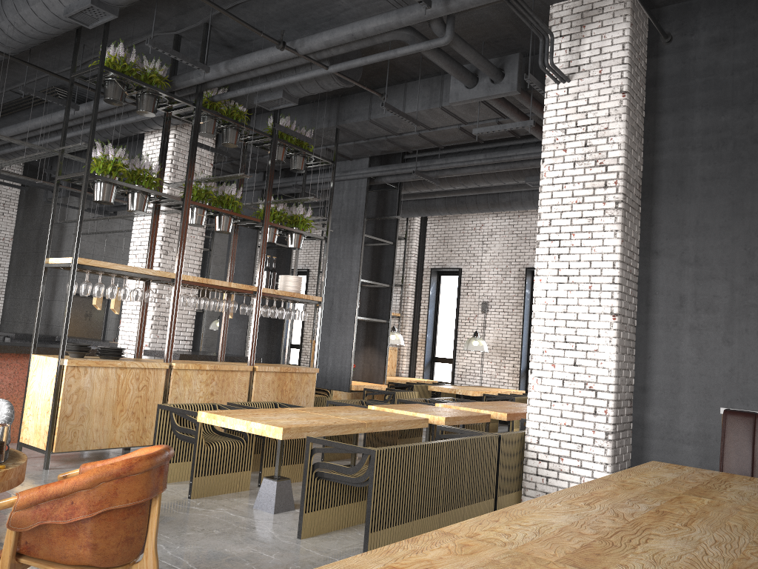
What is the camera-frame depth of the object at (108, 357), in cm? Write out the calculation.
Edge pixels: (95, 356), (121, 357)
Actual size parallel to the image plane ≈ 28.3 cm
Apparent size = √((121 - 95)² + (357 - 356)²) = 26 px
Focal length ≈ 660 px
Distance = focal length · actual size / apparent size = 660 · 28.3 / 26 = 718.4 cm
